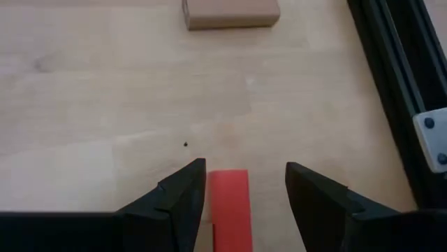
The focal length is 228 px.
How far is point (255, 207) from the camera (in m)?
0.16
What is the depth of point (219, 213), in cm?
14.1
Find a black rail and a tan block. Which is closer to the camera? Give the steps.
Black rail: at (391, 77), depth ≈ 20.5 cm
Tan block: at (230, 11), depth ≈ 18.0 cm
Depths: 18.0 < 20.5
Closer to the camera: tan block
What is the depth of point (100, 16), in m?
0.17
